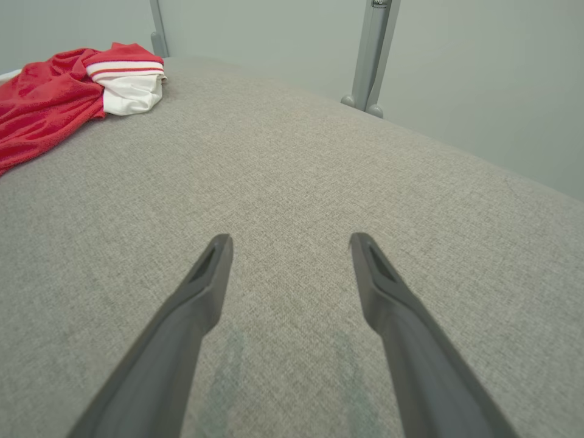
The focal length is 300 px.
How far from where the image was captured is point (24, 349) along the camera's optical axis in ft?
0.41

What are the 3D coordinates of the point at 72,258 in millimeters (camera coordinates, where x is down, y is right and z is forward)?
(22, -122, 159)

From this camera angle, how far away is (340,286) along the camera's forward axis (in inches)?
5.81

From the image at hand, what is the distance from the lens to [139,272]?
15.2cm

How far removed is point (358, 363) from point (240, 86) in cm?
33.4

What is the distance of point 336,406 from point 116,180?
0.20 meters

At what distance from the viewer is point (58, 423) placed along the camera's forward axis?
0.10 metres

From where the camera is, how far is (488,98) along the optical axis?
19.07 inches

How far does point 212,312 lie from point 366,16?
0.64m

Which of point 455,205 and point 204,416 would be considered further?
point 455,205

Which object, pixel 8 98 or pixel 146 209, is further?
pixel 8 98

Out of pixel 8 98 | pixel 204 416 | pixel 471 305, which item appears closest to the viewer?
pixel 204 416

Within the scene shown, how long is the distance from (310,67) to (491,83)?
379mm

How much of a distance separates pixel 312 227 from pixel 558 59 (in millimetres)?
473

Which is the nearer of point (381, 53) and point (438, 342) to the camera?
point (438, 342)

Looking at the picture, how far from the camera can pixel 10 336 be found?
0.429 ft

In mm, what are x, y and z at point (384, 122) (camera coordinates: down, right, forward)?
(-95, 90, 297)

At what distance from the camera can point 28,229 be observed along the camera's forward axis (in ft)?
0.58

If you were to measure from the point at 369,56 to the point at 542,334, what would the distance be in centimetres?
58.8

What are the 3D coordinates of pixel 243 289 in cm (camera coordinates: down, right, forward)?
(3.4, -2.4, 14.5)

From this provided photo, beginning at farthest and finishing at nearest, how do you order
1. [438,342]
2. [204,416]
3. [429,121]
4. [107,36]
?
[107,36]
[429,121]
[204,416]
[438,342]

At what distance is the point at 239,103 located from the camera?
0.32m

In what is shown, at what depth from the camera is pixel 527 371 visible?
4.91 inches
